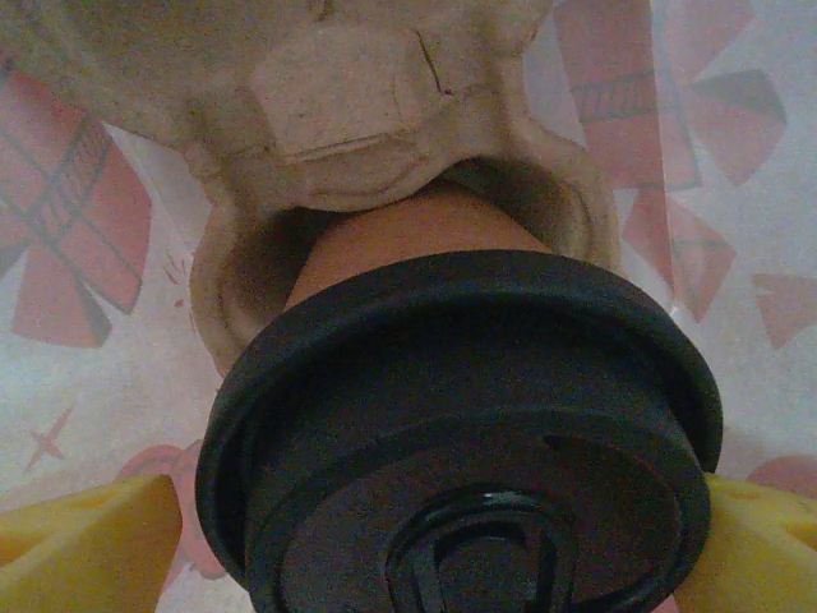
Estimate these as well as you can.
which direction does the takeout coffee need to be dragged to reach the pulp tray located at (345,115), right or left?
Left
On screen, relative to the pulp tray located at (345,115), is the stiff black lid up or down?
Down
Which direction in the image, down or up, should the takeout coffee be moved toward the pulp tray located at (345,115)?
Up
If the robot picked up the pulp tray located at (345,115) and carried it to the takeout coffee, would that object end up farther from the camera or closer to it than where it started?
Closer
